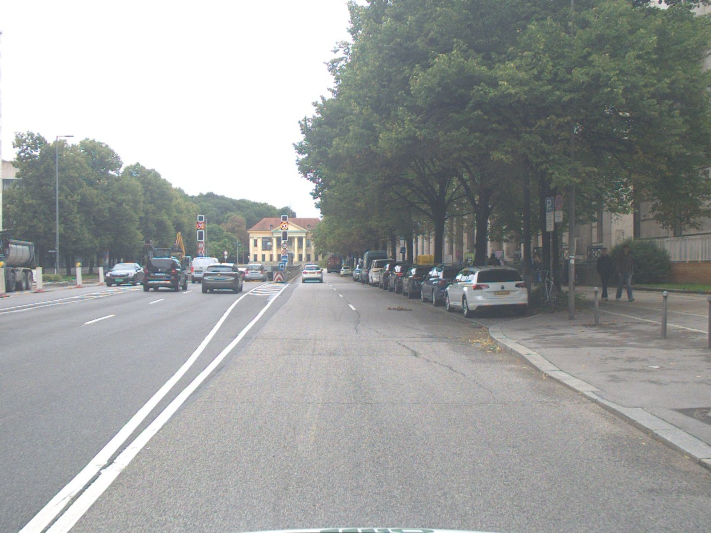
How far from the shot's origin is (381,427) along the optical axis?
22.2ft

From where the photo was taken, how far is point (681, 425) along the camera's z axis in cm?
671

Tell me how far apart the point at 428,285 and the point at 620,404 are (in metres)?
21.1

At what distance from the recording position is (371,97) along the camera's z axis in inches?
765

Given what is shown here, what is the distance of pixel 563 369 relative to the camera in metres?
10.3

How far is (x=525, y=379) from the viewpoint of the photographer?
31.4ft

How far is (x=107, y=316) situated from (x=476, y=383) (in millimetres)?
12881

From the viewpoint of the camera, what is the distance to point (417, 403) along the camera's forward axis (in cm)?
794

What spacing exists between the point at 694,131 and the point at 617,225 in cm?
1688

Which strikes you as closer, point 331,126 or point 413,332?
point 413,332

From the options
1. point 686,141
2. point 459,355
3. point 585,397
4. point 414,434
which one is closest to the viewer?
point 414,434

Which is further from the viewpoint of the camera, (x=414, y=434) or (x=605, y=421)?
(x=605, y=421)

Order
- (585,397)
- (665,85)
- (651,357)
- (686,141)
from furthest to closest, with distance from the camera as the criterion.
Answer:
(686,141), (665,85), (651,357), (585,397)

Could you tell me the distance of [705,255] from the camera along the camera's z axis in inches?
1324

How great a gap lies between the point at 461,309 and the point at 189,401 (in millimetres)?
16946

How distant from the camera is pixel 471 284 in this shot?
69.6 feet

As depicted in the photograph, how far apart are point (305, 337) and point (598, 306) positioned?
34.3 feet

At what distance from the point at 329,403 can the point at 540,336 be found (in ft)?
23.8

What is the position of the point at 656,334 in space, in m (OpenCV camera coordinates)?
(5.77, 1.24, 13.92)

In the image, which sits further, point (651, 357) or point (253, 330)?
point (253, 330)

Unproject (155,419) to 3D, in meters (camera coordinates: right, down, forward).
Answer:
(-1.93, 1.41, 6.88)

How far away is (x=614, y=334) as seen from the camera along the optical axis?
1374cm

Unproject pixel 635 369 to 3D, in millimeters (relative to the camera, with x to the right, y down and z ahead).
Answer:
(3838, 1351, 9943)
